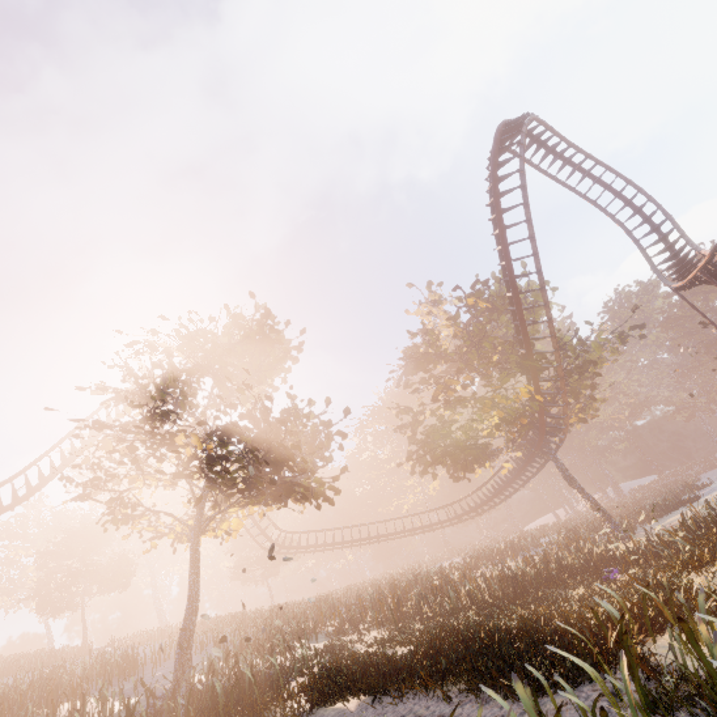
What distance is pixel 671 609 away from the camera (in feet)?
27.6

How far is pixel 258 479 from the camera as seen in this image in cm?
1545

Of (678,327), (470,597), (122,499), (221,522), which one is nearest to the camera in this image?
(122,499)

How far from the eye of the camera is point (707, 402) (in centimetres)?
8144

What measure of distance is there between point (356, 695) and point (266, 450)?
917 cm

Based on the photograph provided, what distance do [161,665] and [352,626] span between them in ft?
33.3

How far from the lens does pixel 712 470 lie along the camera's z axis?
63856 millimetres

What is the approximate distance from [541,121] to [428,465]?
72.3 ft

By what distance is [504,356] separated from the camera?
30.0 metres

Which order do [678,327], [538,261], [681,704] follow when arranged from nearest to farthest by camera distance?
1. [681,704]
2. [538,261]
3. [678,327]

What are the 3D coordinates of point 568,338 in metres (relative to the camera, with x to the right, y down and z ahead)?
(14.02, -1.27, 29.20)

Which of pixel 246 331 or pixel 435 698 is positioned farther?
pixel 246 331

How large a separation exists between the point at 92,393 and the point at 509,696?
747 inches

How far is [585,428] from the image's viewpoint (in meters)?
65.5

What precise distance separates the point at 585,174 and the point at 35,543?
64.5 meters

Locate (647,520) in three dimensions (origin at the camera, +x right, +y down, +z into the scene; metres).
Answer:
(21.80, 12.40, 32.79)

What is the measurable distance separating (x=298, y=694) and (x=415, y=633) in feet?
17.3

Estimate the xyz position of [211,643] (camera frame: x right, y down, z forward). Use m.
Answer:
(-8.93, 17.18, 24.09)

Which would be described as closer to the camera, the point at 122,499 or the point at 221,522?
the point at 122,499

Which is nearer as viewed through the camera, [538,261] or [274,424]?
[274,424]

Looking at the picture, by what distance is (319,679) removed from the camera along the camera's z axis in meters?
10.4

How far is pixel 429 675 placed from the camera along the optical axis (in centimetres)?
871

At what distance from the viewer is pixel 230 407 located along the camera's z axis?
1557 centimetres
